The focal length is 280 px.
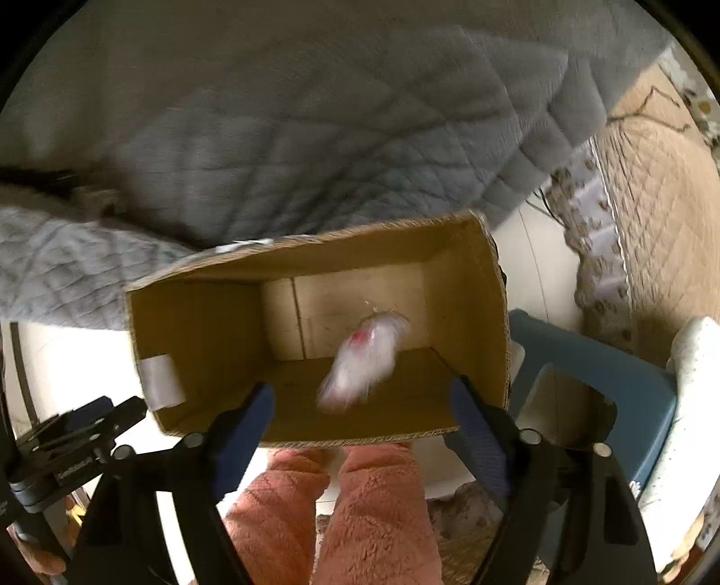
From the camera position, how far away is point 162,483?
5.6 cm

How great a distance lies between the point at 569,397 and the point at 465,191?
0.601 metres

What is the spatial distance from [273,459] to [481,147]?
610 mm

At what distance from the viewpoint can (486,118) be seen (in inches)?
5.27

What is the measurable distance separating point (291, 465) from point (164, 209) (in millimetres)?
503

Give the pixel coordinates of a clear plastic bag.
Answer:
(364, 360)

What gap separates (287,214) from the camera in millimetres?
273

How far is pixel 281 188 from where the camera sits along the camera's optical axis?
0.213 meters

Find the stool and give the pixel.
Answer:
(598,378)

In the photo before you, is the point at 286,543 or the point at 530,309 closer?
the point at 286,543

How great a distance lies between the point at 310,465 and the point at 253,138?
1.849 ft

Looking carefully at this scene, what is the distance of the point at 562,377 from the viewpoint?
524 millimetres

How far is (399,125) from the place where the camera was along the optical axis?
0.158 m

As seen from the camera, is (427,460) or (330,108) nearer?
(330,108)

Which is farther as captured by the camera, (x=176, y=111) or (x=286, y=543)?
(x=286, y=543)

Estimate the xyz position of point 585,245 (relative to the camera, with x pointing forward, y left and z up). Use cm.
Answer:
(47.7, -51.8, 15.7)

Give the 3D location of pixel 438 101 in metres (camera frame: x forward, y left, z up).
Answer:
(0.128, -0.046, 0.128)

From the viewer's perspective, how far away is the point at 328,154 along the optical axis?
183mm

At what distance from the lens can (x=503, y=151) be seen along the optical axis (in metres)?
0.164
